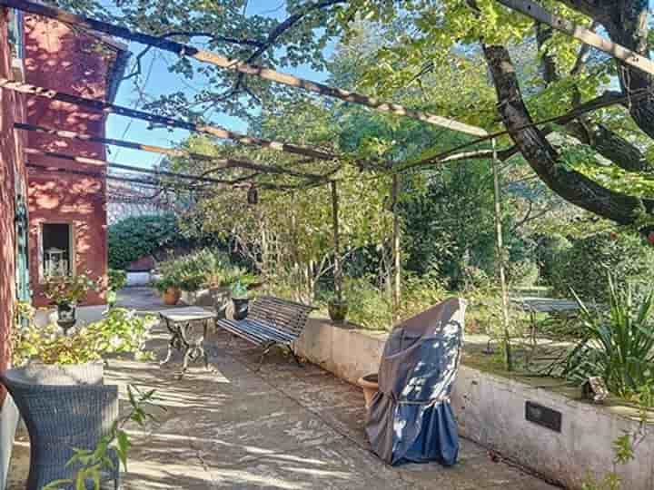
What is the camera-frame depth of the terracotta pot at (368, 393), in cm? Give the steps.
Edges: (361, 377), (369, 408)
Real size across the line of sight ≈ 28.7 cm
Size in pixels = √((369 − 361)² + (408 − 377)²) = 32 px
Focal length ≈ 470 px
Depth = focal length × real size / size in pixels = 470 × 28.7 / 32 = 421.5 cm
